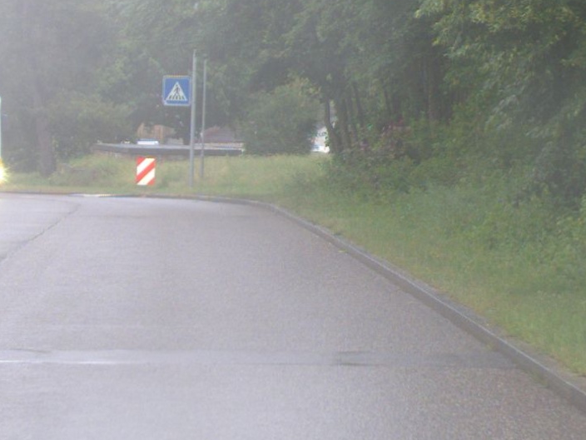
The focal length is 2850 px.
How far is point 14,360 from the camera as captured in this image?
52.6 ft

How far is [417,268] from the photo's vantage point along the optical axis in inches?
1014

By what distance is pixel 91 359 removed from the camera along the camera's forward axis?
16.2 m

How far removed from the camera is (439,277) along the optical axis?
23774 mm

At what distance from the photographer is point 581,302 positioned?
18.8 meters

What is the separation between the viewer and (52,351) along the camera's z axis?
16.6 metres
